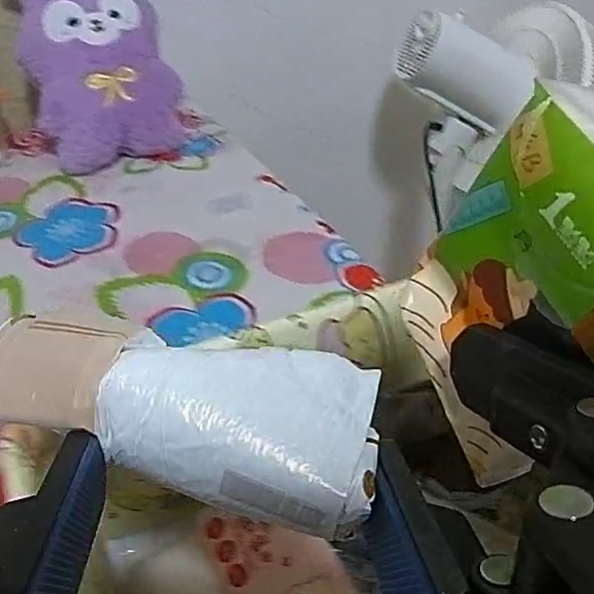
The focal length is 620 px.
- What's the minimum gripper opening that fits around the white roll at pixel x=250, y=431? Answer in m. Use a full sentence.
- A gripper closing on the white roll at pixel x=250, y=431 needs an opening of about 0.032 meters.
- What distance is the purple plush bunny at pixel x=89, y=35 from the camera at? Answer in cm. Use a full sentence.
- The purple plush bunny at pixel x=89, y=35 sits 51.3 centimeters from the camera.
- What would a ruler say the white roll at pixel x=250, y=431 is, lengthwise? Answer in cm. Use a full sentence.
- The longest measurement of the white roll at pixel x=250, y=431 is around 5.3 centimeters.
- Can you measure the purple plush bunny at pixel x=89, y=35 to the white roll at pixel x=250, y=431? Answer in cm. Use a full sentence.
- The estimated distance from the white roll at pixel x=250, y=431 to the purple plush bunny at pixel x=89, y=35 is 49.5 centimeters.
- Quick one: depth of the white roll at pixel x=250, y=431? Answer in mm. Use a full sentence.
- Along the camera's viewing axis, the white roll at pixel x=250, y=431 is 108 millimeters out.
